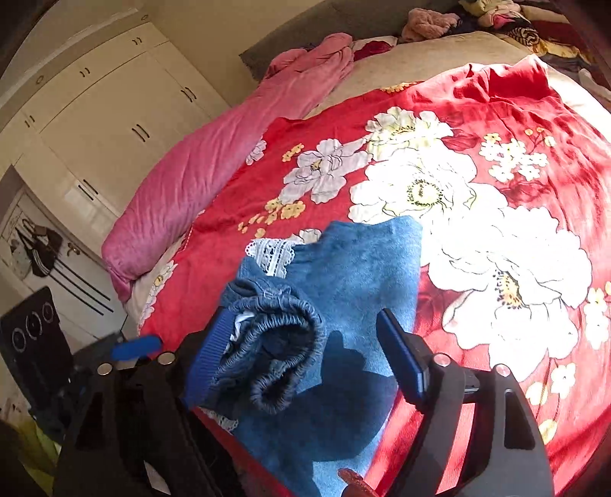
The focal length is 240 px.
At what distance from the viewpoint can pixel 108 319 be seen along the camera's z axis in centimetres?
204.5

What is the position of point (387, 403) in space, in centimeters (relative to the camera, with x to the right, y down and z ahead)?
(5.4, 9.8, 12.1)

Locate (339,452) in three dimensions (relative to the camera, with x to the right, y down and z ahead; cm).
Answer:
(2.5, 13.6, 11.5)

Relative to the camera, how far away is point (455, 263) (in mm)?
153

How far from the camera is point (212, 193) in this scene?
0.64 metres

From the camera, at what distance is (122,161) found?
1655 mm

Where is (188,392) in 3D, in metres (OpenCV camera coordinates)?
(-0.041, 0.051, 0.066)

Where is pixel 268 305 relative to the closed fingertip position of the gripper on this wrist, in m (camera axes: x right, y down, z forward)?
(-0.024, -0.001, 0.021)

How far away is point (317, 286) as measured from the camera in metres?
0.20

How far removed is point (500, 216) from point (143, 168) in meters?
2.58

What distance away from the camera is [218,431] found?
0.19m

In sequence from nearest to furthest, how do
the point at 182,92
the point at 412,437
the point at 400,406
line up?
the point at 412,437
the point at 400,406
the point at 182,92

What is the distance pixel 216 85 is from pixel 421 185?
10.105 feet

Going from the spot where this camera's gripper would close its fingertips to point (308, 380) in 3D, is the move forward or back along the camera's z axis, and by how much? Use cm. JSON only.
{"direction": "forward", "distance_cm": 3.0}

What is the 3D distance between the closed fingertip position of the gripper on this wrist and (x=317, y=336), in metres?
0.03

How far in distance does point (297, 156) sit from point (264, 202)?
0.347ft

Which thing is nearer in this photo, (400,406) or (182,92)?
(400,406)

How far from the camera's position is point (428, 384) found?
64mm

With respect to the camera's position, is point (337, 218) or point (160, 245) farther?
point (160, 245)

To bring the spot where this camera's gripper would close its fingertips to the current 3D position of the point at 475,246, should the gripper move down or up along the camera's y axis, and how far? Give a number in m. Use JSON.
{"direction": "up", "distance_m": 0.041}

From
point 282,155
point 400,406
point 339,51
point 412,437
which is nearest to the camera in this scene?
point 412,437

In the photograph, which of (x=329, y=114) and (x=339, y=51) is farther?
(x=339, y=51)

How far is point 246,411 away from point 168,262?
1.610 ft

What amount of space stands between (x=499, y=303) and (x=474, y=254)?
4.5 centimetres

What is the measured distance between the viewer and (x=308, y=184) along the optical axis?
0.35m

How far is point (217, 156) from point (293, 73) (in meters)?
0.83

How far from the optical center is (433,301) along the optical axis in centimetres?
15.0
